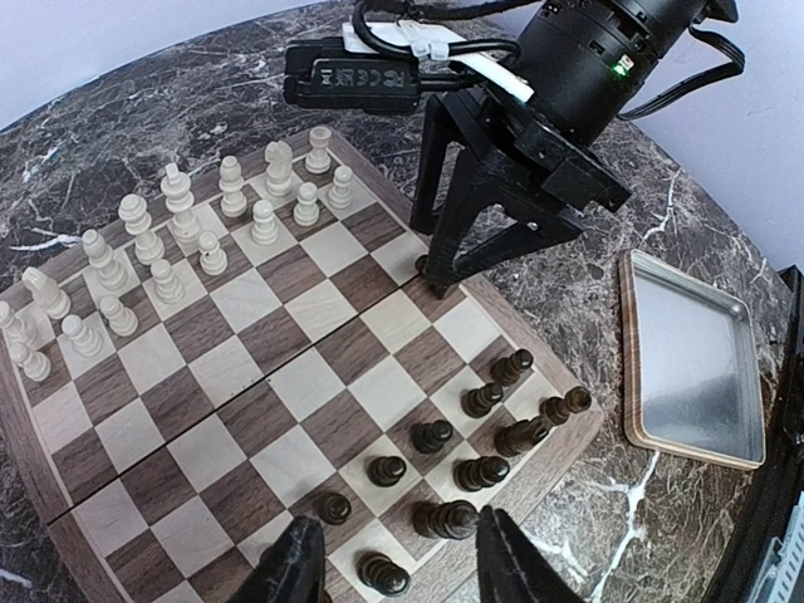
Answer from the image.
Query: What is the depth value of the dark pawn located at [381, 574]? Roughly is fine.
Result: 14 cm.
Query: What is the depth value of the chessboard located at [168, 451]? Roughly is fine.
Result: 18 cm.
Query: The chessboard is to the right of the end effector, true? (yes/no)
Result: No.
Query: Alignment to the dark pawn located at [381, 574], two components please: lateral and vertical. Roughly is fine.
Result: Left by 1 cm / down by 6 cm.
